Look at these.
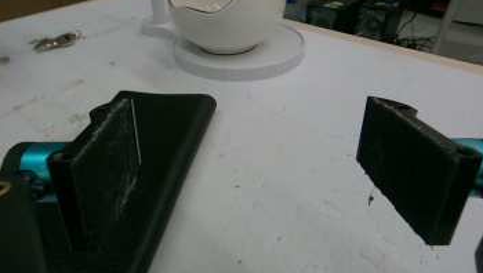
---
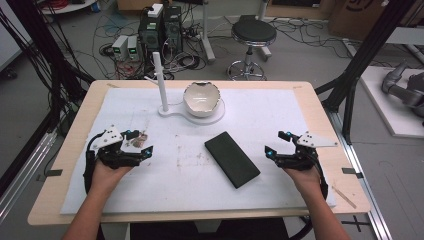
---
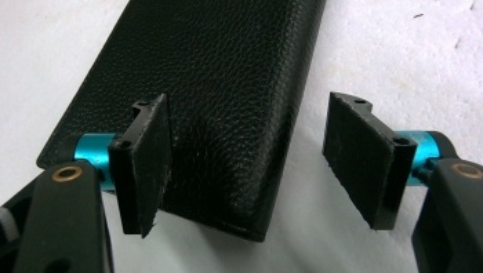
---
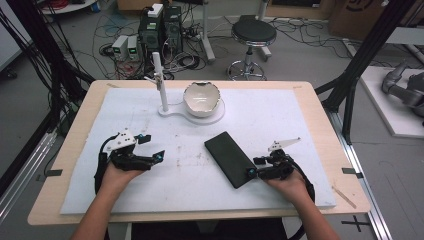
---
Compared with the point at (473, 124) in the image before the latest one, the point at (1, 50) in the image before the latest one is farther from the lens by 9.2 cm.
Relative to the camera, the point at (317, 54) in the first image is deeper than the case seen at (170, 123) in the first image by 14.1 cm.
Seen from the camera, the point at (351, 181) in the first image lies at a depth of 21.5 cm.
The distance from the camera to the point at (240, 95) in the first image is 30.4 cm.
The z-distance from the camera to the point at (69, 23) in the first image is 48.4 cm.
